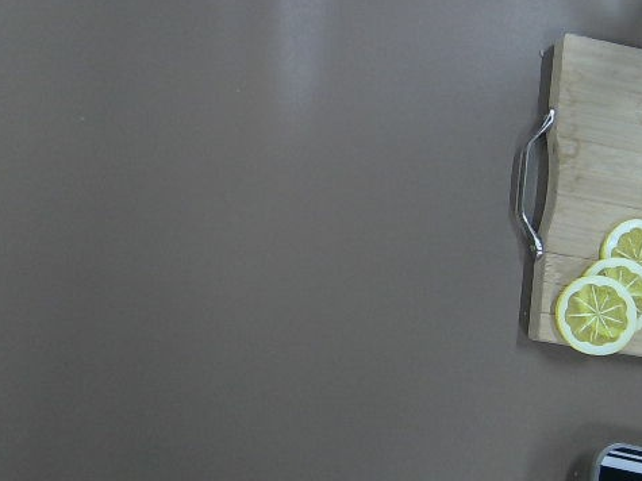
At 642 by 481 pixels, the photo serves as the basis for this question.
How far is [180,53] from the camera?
0.461 m

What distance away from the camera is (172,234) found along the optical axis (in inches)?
17.49

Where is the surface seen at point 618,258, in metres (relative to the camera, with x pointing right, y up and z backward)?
(0.216, -0.013, -0.461)

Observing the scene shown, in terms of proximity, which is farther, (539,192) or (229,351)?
(539,192)

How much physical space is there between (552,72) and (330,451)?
0.332m

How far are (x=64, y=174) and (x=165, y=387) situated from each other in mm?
164

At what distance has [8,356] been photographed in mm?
419

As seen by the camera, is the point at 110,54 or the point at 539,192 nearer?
the point at 110,54

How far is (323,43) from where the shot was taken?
1.564 feet

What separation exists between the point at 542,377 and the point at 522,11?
286 millimetres

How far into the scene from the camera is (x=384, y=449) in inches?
17.55

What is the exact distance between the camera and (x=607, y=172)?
47.7 cm

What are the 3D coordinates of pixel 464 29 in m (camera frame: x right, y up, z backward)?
(0.112, 0.166, -0.494)

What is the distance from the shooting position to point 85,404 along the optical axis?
422 mm

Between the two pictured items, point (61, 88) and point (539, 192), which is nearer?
point (61, 88)

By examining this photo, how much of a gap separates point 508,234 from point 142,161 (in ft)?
0.906

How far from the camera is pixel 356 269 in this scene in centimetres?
45.9

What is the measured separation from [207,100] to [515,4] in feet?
0.841

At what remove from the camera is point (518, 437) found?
0.460 meters

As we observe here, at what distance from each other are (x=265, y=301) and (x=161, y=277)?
75mm

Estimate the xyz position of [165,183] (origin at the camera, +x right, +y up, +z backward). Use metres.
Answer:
(-0.111, 0.041, -0.448)
